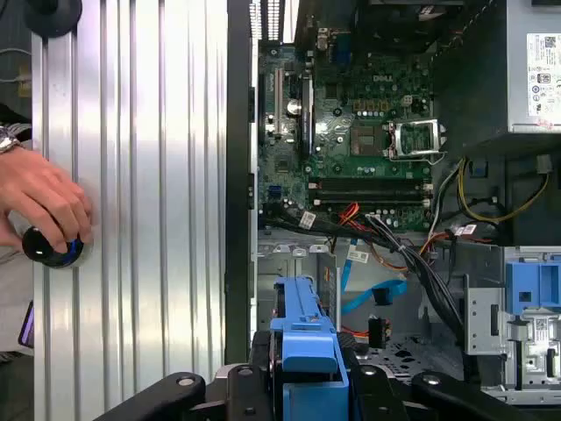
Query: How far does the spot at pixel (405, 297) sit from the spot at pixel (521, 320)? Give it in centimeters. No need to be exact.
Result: 17 centimeters
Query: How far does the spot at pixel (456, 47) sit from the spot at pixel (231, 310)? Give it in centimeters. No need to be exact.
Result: 40 centimeters
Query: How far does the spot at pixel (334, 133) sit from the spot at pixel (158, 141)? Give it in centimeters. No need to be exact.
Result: 24 centimeters
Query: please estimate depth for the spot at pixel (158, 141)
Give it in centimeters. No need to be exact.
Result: 47 centimeters
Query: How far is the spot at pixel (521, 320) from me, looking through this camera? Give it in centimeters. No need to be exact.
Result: 31 centimeters
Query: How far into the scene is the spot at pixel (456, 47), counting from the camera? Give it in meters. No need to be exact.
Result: 0.41 meters
